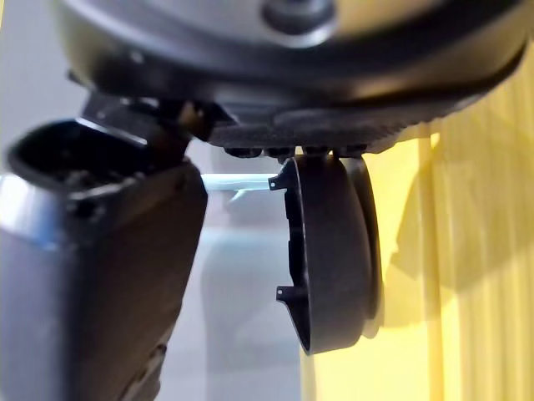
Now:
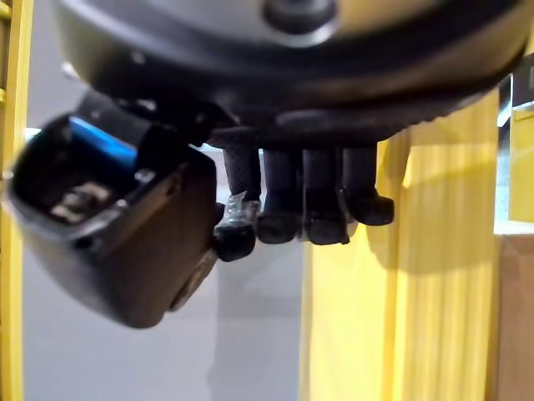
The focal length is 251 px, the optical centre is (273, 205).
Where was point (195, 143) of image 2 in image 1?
on the gripper
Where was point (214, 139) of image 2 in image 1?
on the gripper
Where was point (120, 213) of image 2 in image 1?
on the gripper
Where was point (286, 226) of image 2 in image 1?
moved
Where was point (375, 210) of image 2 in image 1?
moved
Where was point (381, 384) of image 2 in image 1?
out of view
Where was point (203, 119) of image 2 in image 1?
on the gripper
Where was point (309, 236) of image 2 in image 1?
moved
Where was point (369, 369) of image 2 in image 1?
out of view
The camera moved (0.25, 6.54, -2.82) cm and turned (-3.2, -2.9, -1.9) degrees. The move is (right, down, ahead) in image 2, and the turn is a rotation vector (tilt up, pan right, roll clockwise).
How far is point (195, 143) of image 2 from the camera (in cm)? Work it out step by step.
Match in image 1: it moves with the camera, so can't triangulate
Depth ~ 6.6 cm
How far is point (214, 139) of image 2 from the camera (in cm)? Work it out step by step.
Match in image 1: it moves with the camera, so can't triangulate
Depth ~ 8.6 cm
